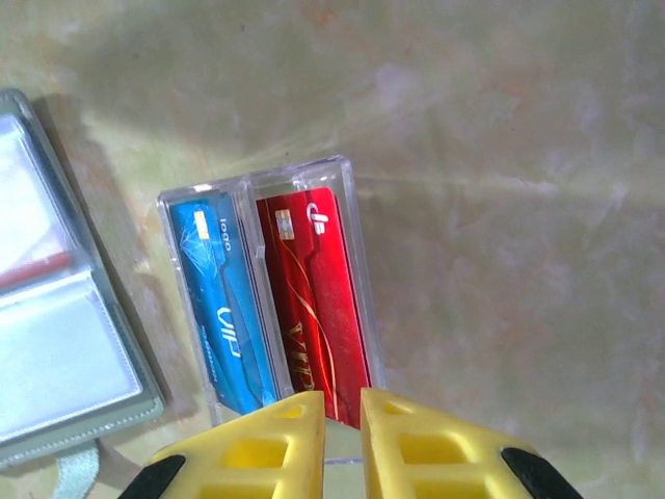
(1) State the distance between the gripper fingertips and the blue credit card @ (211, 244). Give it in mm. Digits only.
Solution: 87
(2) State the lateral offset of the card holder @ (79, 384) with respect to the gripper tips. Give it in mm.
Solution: 121 to the left
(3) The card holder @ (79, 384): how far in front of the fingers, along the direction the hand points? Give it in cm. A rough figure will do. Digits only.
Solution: 7
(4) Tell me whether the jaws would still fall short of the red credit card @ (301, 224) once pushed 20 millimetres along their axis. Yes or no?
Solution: yes
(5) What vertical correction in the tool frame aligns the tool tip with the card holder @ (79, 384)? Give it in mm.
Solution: 63 down
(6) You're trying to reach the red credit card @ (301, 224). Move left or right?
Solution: left
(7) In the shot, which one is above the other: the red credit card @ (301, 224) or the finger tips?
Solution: the red credit card @ (301, 224)
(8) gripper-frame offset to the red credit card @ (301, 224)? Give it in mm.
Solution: 13 to the left / 23 up / 59 forward
